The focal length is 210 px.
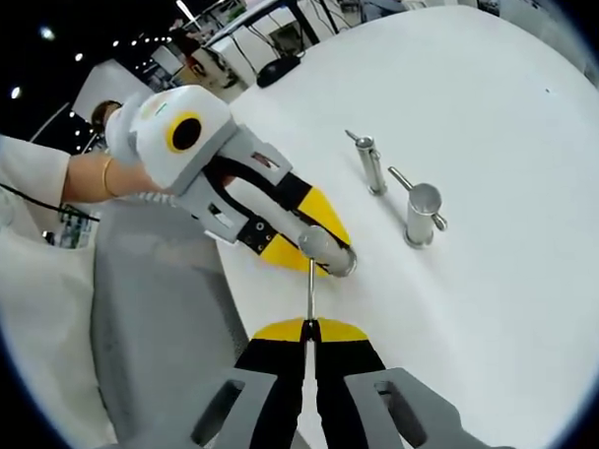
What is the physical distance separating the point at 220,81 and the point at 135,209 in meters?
3.666

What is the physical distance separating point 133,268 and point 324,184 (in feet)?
0.783

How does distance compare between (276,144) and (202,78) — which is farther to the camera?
(202,78)

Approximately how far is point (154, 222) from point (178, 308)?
0.399ft

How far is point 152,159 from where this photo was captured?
0.101 m

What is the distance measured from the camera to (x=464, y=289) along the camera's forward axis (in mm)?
116

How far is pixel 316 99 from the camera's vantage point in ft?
0.893

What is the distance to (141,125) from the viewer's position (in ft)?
0.293

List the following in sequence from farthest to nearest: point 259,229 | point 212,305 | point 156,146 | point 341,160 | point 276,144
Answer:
point 276,144 → point 212,305 → point 341,160 → point 259,229 → point 156,146

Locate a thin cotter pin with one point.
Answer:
[310, 288]

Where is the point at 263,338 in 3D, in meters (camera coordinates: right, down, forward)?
(-0.016, 0.051, 0.083)

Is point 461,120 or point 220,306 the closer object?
point 461,120

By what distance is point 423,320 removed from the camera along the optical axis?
0.408ft

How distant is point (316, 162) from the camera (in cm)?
22.5

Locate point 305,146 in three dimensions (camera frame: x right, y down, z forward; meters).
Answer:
(0.008, -0.096, 0.243)

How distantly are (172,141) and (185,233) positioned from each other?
190 millimetres

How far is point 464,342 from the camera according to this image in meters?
0.100

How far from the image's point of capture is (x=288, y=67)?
350 millimetres
